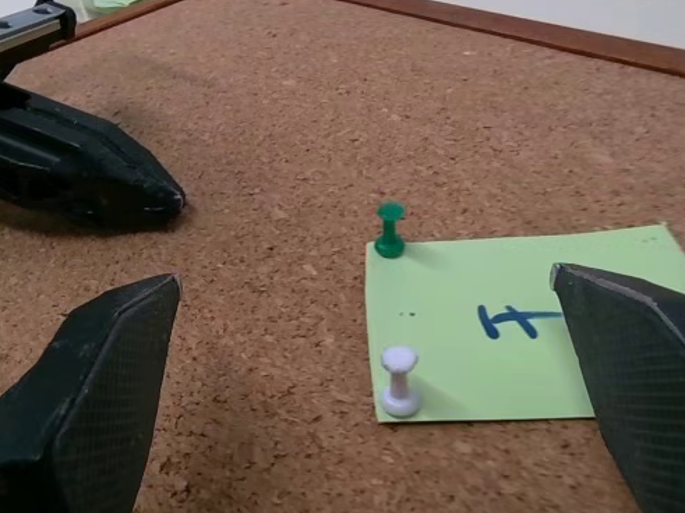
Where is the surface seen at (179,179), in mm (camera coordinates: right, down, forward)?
(-53, -25, 173)

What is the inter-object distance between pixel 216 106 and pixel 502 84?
10.9cm

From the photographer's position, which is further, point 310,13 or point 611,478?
point 310,13

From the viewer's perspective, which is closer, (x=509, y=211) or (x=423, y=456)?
(x=423, y=456)

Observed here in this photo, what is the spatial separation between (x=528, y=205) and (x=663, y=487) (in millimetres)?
89

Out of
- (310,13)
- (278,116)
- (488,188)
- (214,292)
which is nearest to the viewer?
(214,292)

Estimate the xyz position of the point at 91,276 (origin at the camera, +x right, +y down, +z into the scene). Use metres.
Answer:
(-0.068, 0.005, 0.143)

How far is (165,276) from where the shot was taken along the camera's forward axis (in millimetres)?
92

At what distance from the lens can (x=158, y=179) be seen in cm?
14.9

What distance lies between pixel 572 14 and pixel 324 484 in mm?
249

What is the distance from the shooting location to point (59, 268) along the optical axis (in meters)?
0.15

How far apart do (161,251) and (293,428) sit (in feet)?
0.22

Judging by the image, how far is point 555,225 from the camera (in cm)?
14.5

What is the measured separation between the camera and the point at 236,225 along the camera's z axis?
155mm

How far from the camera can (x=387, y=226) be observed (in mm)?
135

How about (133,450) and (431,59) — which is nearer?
(133,450)

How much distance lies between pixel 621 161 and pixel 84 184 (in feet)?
0.50

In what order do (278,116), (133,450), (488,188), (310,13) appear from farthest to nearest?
(310,13), (278,116), (488,188), (133,450)

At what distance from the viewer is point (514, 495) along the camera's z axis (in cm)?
9.6

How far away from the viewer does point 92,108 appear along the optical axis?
217 mm

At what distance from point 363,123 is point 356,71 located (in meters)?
0.04

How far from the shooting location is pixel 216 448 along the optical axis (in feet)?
0.35

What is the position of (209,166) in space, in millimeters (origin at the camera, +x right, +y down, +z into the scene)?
(-44, -30, 178)
